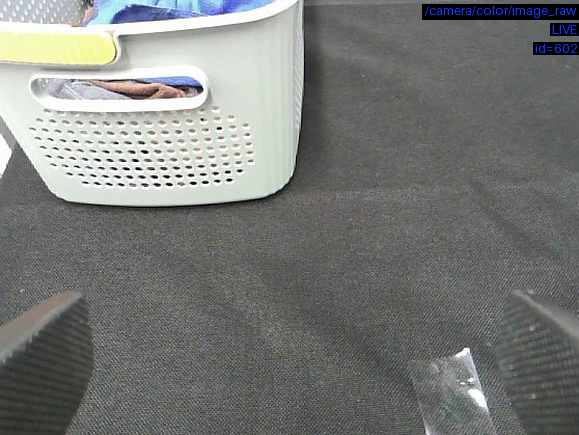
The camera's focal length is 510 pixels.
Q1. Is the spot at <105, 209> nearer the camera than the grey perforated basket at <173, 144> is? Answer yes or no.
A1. no

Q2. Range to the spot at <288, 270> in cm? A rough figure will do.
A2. It's 43cm away.

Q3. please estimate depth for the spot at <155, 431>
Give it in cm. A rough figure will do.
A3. Estimated at 35cm.

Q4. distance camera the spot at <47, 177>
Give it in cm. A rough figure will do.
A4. 44cm.

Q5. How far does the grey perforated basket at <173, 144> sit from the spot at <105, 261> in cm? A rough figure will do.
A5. Somewhere around 12cm.

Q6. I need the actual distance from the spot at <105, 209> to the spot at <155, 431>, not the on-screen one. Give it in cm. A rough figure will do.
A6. 21cm or so.

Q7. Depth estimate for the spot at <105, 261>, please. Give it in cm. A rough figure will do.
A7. The spot at <105, 261> sits about 44cm away.

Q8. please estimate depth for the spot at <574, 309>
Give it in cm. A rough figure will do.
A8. About 39cm from the camera.

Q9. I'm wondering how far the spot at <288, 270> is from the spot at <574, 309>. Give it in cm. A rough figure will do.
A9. About 22cm, straight-line.

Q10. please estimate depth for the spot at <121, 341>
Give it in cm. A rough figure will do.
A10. It's 39cm away.

